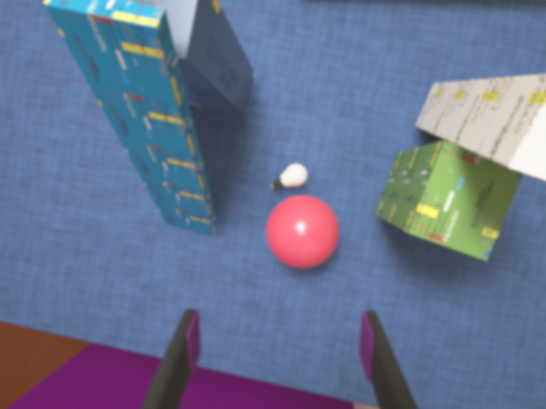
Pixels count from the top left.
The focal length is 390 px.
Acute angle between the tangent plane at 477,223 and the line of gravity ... 90°
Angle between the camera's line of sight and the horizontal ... 83°
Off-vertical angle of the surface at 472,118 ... 0°
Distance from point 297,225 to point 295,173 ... 6.1 cm
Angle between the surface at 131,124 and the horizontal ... 60°
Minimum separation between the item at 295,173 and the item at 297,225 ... 1.2 cm
